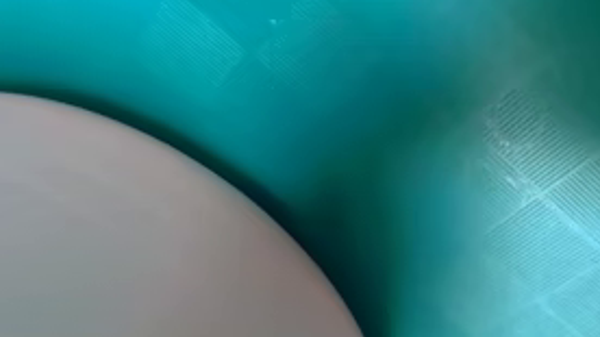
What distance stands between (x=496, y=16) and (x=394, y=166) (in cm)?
2.4

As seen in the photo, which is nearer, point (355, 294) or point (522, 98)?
point (522, 98)

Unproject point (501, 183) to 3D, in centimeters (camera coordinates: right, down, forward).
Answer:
(2.5, 0.2, 8.4)

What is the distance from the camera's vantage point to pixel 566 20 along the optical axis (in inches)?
2.75

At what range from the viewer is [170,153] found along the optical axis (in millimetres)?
98

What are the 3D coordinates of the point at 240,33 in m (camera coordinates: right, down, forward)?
(-0.007, -0.016, 0.087)

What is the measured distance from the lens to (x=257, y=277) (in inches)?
3.43

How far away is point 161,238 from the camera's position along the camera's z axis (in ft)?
0.270

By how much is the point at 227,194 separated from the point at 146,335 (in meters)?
0.028

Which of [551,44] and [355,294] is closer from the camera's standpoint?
[551,44]

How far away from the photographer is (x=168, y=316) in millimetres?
76

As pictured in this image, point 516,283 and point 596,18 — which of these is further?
point 516,283

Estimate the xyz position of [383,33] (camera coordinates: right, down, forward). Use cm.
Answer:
(1.0, -1.5, 7.9)

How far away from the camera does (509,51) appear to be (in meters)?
0.074

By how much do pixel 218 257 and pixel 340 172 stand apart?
0.019 metres

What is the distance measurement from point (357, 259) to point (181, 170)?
1.06 inches

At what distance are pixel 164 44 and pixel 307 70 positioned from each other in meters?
0.019

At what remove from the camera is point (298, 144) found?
93mm

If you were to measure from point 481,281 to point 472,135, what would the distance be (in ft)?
0.076

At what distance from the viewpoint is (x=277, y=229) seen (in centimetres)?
9.9

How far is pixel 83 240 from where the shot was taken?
78 mm
